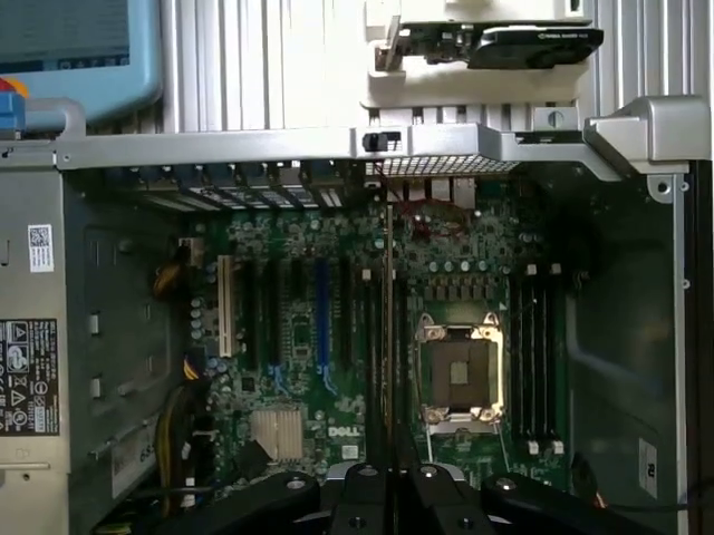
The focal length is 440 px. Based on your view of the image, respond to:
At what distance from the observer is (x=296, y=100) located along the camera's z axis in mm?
399

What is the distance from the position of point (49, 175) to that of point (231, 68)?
22.0 cm

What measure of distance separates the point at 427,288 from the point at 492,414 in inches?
4.80

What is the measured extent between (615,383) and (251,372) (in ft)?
0.932

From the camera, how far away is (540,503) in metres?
0.092

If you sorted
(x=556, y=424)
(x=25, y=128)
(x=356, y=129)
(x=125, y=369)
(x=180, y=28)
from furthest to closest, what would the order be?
(x=180, y=28) → (x=556, y=424) → (x=125, y=369) → (x=25, y=128) → (x=356, y=129)

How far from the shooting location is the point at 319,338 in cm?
37.9

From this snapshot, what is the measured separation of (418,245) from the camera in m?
0.379

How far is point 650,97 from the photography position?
22.9cm

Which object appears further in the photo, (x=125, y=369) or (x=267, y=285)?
(x=267, y=285)

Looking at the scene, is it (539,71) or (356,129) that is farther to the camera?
(539,71)

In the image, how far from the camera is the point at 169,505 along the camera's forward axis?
1.019 feet

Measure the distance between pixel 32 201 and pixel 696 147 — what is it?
349mm

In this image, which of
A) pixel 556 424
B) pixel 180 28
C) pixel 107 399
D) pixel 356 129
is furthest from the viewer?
pixel 180 28

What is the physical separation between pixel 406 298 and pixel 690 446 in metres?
0.213

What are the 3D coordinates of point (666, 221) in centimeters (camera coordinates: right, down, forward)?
(16.5, -2.7, 23.1)

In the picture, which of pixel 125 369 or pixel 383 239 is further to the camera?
pixel 383 239

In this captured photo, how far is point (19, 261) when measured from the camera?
235 millimetres

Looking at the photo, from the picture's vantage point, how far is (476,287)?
1.220 ft

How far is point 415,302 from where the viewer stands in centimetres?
37.9

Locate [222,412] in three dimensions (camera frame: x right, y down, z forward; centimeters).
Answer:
(-11.7, 12.3, 38.3)

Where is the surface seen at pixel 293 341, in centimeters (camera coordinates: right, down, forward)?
(-5.4, 6.0, 38.2)

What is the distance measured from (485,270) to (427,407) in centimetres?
12.8
